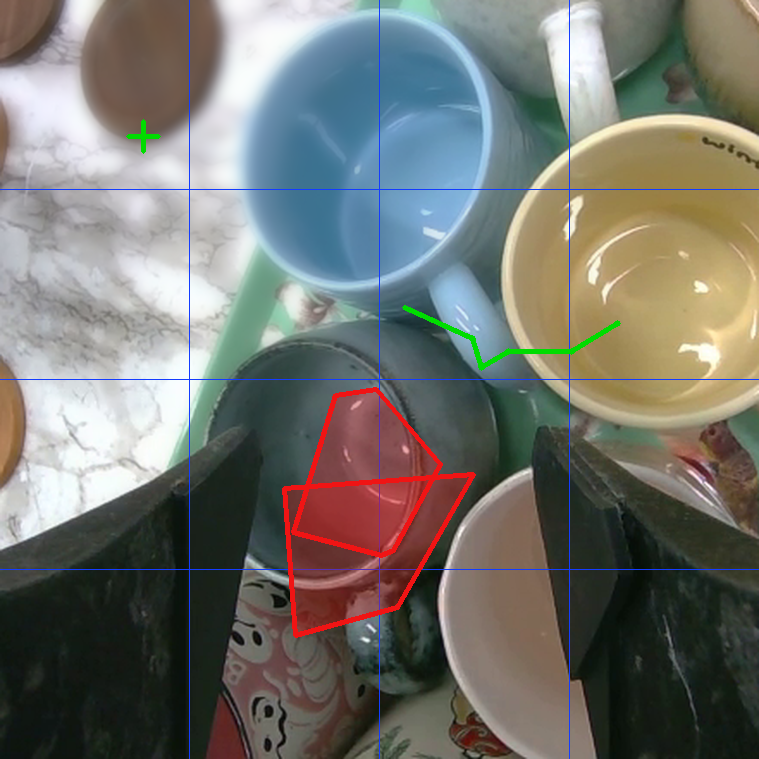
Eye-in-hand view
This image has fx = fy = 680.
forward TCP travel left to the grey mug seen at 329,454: 7.2 cm
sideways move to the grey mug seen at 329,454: 3.4 cm left
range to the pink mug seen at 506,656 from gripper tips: 9.5 cm
